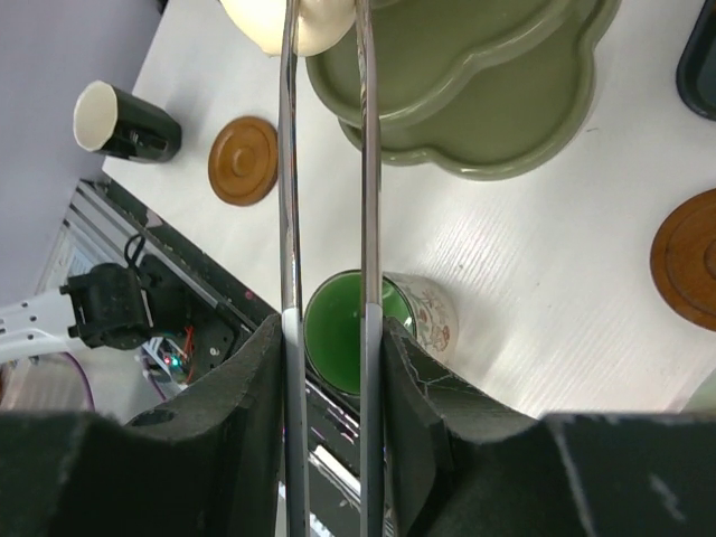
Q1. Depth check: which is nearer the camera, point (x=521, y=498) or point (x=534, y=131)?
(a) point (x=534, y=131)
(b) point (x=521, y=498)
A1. (b)

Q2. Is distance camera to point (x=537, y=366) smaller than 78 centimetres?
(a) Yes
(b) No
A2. (a)

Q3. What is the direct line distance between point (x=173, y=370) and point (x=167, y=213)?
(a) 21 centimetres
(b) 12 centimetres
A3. (a)

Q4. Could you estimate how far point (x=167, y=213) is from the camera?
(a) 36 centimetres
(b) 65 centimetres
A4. (b)

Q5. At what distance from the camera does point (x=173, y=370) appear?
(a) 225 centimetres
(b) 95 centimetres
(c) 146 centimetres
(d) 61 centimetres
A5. (d)

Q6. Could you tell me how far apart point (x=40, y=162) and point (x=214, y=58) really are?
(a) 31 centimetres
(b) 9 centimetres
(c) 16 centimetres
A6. (a)

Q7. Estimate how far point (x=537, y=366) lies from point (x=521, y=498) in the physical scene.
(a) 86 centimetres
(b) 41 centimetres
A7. (b)

